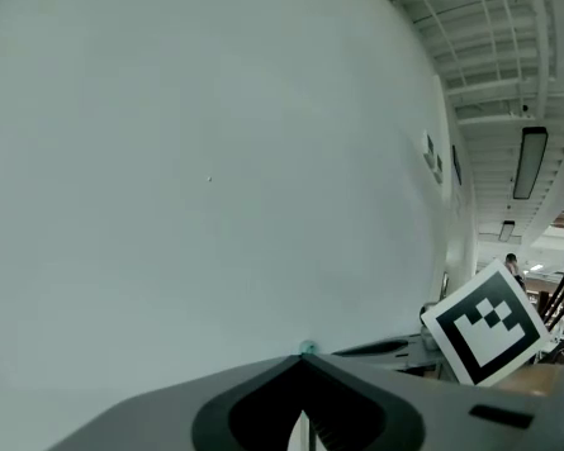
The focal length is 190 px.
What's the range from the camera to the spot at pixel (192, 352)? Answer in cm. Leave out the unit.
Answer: 12.3
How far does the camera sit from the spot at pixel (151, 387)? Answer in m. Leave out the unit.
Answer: 0.100
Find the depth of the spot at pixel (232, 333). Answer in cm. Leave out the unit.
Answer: 14.5
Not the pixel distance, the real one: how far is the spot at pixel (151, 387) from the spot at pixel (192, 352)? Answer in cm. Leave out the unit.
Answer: 4.4
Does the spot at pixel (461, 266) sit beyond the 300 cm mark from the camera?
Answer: no
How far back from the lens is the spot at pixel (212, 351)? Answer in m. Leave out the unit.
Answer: 0.133
